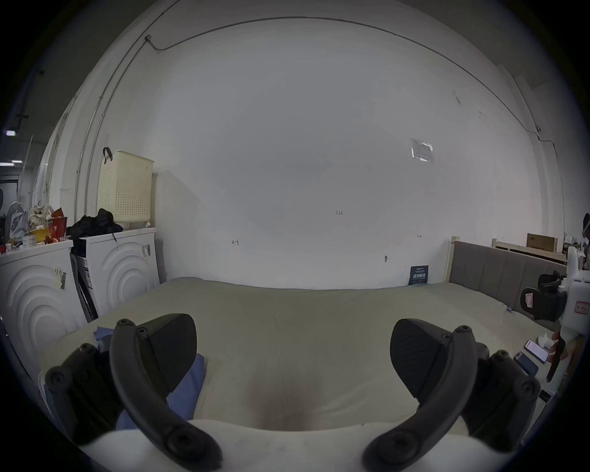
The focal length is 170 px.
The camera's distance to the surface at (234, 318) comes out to 645 millimetres.
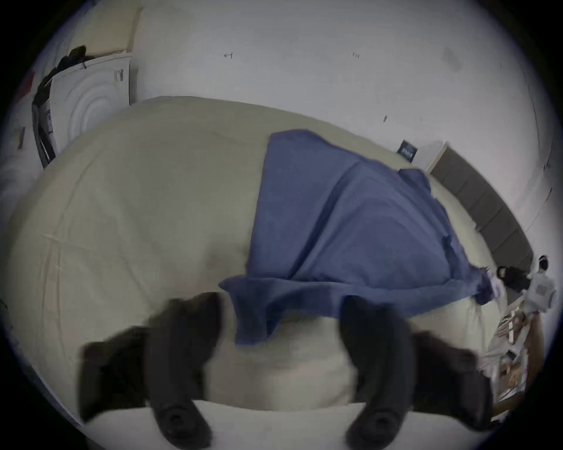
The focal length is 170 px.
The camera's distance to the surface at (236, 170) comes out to 240 millimetres.
